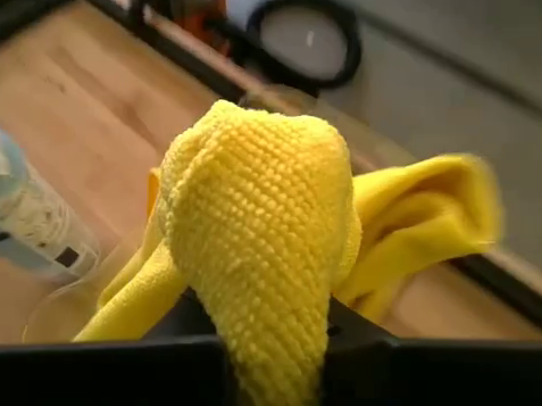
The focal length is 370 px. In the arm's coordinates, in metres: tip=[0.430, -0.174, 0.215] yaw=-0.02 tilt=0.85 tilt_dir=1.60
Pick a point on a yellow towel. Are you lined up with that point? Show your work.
Yellow towel: pixel (261, 225)
Where the gripper would land, going straight down: (252, 266)
Gap right in the picture ≈ 0.000 m
Gap up in the picture ≈ -0.008 m, ignoring height (the point only appears above the landing spot because of the viewpoint)
Picture right, in the arm's axes = (cos(yaw), sin(yaw)) = (cos(-0.02), sin(-0.02)) = (1.000, -0.020)
Picture up, in the arm's axes = (-sin(yaw), cos(yaw)) = (0.020, 1.000)
Move = gap right · picture right + gap up · picture up = 0.000 · (1.000, -0.020) + (-0.008) · (0.020, 1.000) = (0.000, -0.008) m
Target = tip + move = (0.430, -0.174) + (0.000, -0.008) = (0.430, -0.182) m
Length of the move = √(0.000² + (-0.008)²) = 0.008 m
Lined up (within 0.02 m)? 0.008 < 0.02, so yes
